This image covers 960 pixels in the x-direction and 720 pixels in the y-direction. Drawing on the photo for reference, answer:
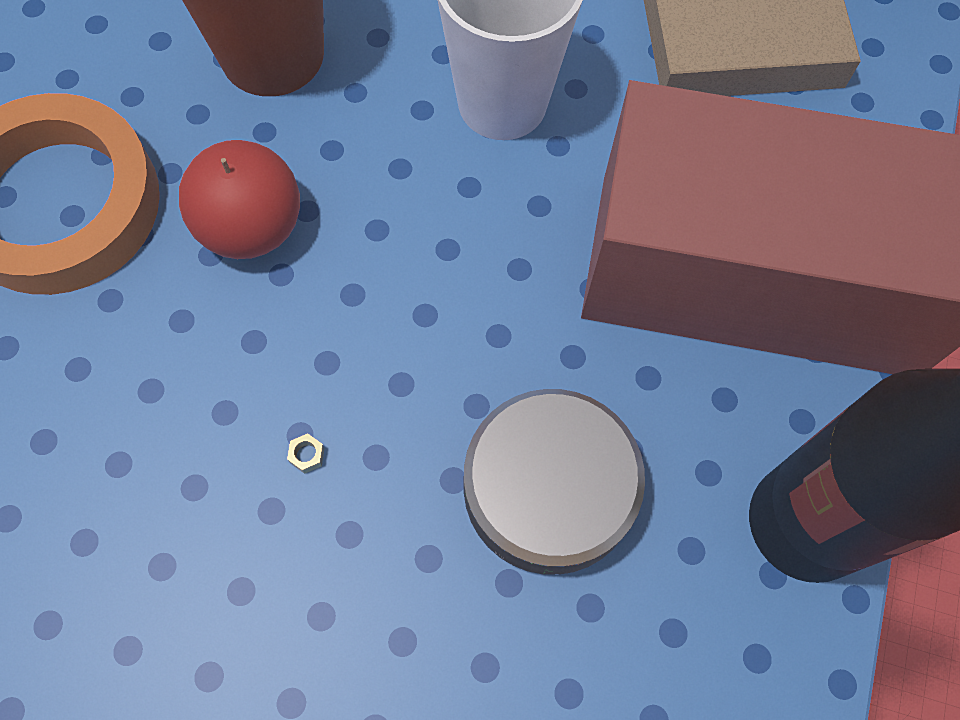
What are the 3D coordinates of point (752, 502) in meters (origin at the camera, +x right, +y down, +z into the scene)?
(0.134, 0.070, 0.485)

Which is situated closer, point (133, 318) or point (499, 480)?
point (499, 480)

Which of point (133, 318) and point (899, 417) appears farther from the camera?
point (133, 318)

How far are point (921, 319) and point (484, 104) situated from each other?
0.244 m

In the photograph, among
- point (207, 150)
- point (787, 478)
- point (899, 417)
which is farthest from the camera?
point (207, 150)

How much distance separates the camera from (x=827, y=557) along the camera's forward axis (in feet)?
1.395

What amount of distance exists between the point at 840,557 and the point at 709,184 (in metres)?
0.173

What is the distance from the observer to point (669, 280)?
1.516ft

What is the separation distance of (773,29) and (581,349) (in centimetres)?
21.8

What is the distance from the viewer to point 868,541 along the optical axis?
38.5 centimetres

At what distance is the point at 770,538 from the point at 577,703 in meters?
0.118

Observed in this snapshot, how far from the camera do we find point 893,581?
1.277 m

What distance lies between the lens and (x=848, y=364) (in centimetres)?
51.2

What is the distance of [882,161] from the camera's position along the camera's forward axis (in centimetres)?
45.3

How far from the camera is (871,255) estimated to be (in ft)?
1.430

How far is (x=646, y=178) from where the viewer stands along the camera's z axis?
448 mm

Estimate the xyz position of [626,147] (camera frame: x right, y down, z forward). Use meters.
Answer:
(0.067, -0.098, 0.453)
